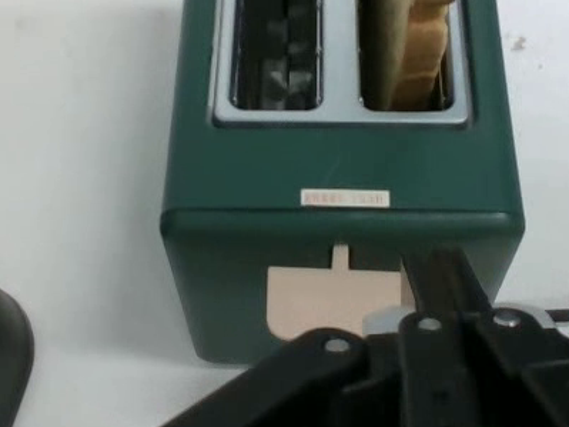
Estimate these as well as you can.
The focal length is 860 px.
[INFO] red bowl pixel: not in frame
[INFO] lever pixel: x=315, y=299
